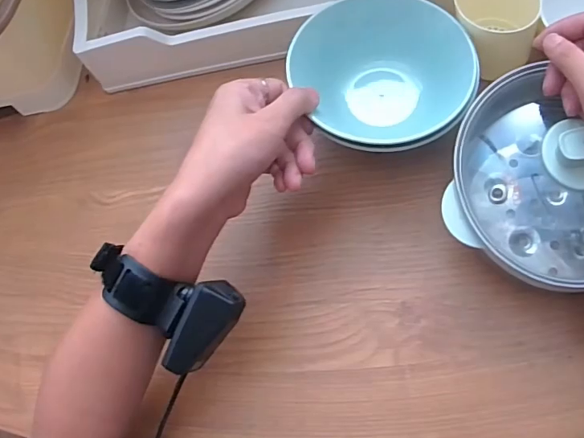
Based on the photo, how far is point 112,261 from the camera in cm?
30.8

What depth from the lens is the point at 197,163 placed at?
0.307 meters

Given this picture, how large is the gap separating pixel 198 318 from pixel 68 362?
96mm

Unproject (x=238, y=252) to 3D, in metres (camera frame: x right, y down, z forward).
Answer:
(-0.046, 0.029, 0.423)

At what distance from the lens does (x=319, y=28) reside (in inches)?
15.19

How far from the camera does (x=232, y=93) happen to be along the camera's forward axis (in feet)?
1.094

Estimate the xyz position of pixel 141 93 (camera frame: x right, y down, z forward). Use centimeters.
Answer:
(-16.2, -12.8, 50.0)

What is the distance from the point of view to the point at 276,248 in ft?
1.353

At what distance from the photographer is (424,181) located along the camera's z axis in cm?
40.0

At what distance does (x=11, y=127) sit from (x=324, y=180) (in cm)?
39.8

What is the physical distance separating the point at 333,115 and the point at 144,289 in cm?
21.2

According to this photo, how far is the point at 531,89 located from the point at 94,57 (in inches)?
16.32

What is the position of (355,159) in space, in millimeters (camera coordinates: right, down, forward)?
(54, -51, 421)

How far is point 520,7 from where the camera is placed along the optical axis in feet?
1.504

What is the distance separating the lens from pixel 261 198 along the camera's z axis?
435 millimetres

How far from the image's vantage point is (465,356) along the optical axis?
0.346 m
